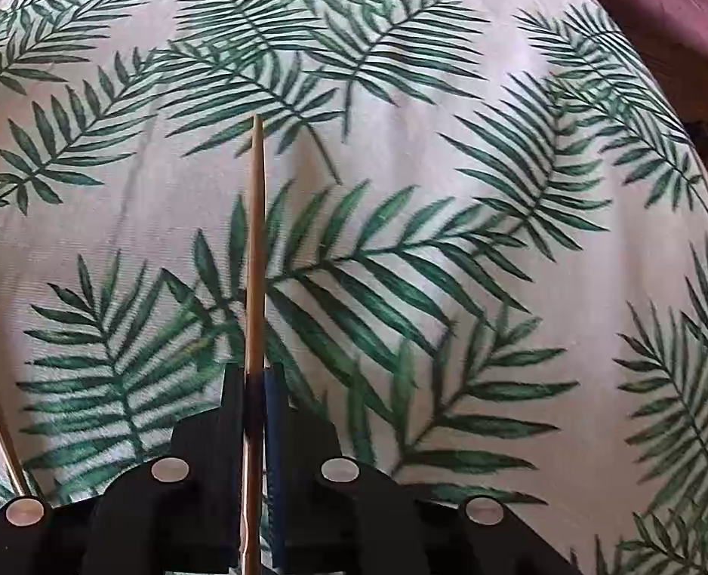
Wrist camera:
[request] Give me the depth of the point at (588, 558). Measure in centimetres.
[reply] approximately 11.6 cm
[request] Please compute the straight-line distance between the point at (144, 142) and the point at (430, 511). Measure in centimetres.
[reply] approximately 16.8 cm
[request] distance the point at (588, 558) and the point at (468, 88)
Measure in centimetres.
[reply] approximately 20.0 cm
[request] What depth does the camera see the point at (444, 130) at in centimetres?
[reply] approximately 18.9 cm
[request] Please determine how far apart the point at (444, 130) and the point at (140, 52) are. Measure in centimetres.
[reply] approximately 15.7 cm
